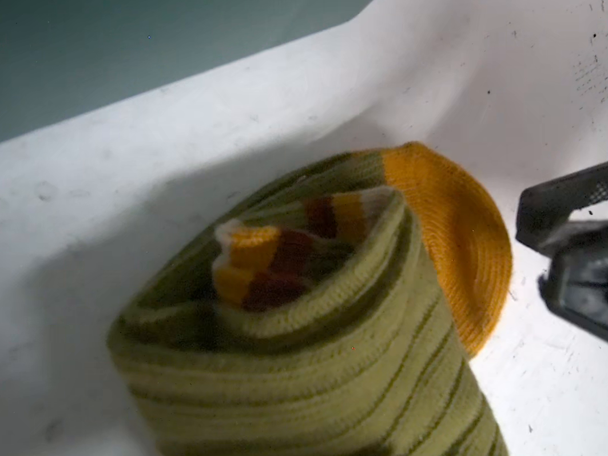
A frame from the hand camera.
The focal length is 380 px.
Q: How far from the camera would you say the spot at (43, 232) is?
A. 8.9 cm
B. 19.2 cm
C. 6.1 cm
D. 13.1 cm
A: A
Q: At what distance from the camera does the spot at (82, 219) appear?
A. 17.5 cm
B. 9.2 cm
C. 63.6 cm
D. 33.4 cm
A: B
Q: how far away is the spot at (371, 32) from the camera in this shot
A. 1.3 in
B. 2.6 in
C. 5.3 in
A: C
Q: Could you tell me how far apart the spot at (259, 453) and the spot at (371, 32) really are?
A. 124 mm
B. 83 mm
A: A
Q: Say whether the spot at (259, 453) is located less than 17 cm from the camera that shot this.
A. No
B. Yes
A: B
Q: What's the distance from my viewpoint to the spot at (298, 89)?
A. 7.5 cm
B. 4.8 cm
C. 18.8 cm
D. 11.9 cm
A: D
